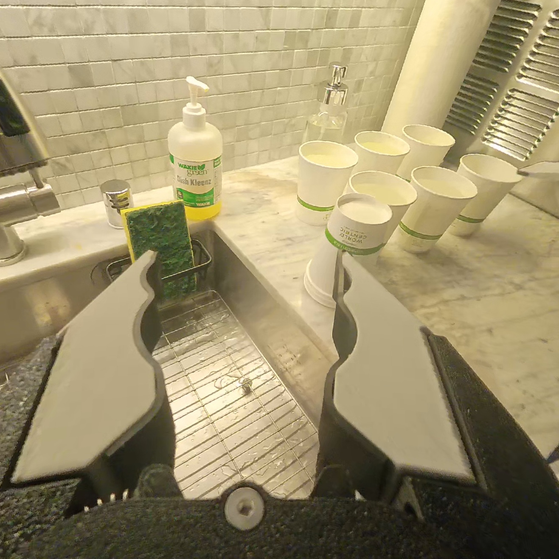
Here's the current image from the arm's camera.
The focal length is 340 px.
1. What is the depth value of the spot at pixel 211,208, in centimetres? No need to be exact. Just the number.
54
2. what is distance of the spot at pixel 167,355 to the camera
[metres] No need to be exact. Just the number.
0.56
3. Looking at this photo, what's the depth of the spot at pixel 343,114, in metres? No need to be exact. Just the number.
0.65
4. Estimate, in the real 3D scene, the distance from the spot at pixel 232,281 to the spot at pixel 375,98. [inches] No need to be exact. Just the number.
21
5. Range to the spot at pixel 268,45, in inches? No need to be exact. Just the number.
22
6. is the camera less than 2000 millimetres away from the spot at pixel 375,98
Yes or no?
Yes
